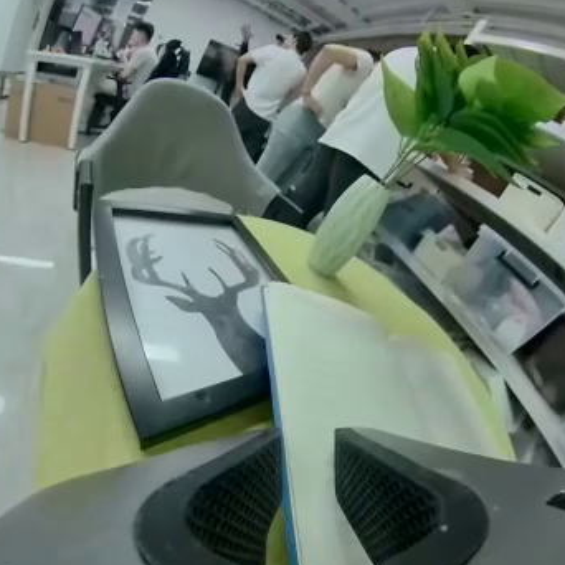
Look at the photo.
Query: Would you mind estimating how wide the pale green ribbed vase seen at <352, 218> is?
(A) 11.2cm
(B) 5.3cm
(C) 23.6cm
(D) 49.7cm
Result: B
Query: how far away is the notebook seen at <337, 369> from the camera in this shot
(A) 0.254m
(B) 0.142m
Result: B
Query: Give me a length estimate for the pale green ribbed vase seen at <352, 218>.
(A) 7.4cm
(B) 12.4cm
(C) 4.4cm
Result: B
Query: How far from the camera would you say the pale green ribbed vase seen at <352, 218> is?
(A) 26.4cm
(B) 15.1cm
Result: A
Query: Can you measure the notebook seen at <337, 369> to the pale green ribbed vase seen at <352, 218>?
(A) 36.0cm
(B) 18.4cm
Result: B
